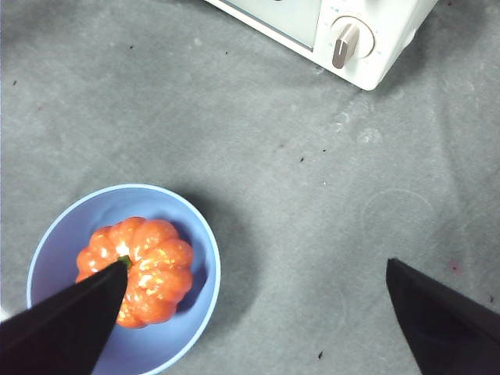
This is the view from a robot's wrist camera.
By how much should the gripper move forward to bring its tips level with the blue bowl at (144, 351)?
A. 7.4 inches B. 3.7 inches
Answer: B
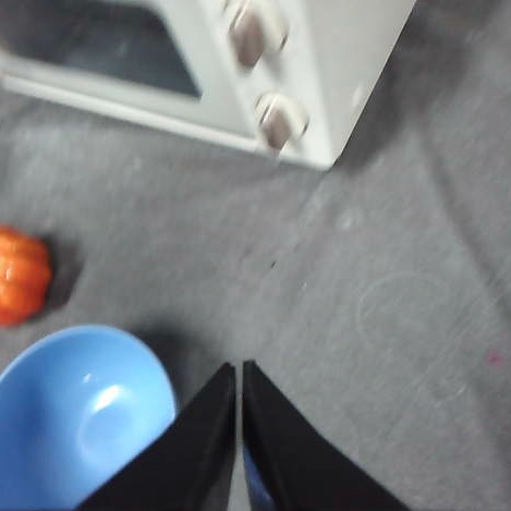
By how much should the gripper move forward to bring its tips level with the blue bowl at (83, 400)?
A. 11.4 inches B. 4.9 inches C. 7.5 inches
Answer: C
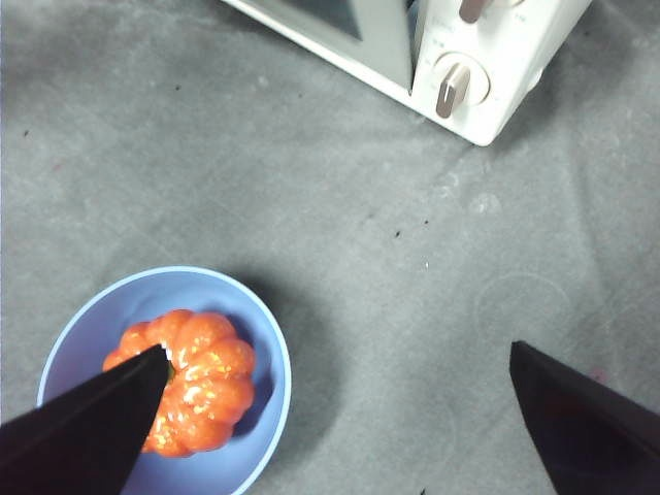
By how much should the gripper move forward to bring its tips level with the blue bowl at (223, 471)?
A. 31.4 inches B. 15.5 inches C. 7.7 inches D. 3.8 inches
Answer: D
